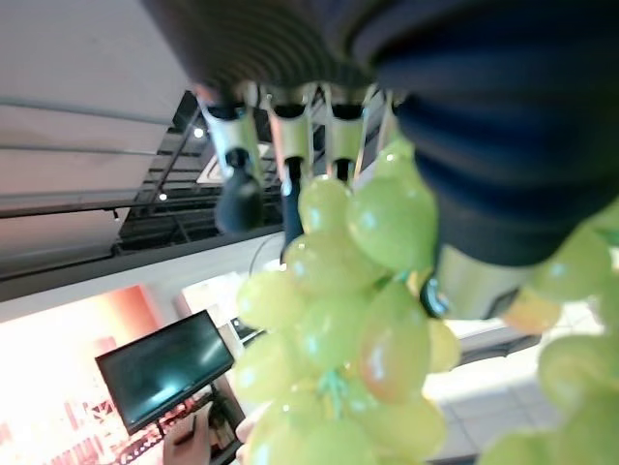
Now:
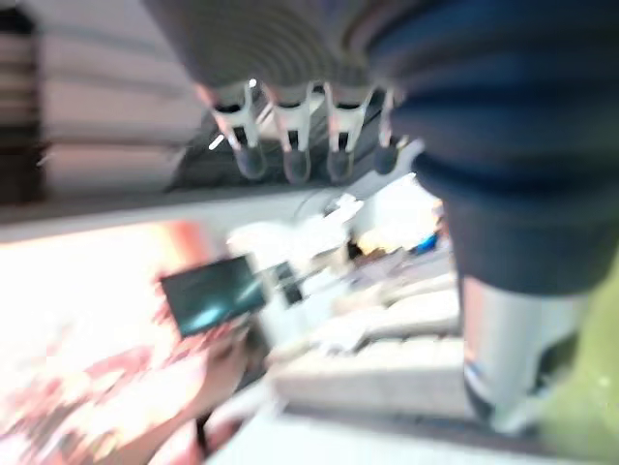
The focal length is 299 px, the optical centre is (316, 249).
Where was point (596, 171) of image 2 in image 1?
on the gripper
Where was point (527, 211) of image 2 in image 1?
on the gripper
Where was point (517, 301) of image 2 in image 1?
on the gripper
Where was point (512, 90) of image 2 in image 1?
on the gripper
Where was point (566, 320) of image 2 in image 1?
on the gripper
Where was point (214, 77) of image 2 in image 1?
on the gripper
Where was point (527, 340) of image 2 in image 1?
on the gripper
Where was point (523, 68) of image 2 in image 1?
on the gripper
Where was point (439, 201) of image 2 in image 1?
on the gripper
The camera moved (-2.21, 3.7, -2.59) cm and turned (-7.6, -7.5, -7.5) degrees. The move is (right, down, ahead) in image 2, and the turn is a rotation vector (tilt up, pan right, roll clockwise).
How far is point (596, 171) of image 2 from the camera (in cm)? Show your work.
Same point in image 1: it moves with the camera, so can't triangulate
Depth: about 4.4 cm
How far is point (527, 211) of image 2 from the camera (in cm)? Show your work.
Same point in image 1: it moves with the camera, so can't triangulate
Depth: about 5.0 cm
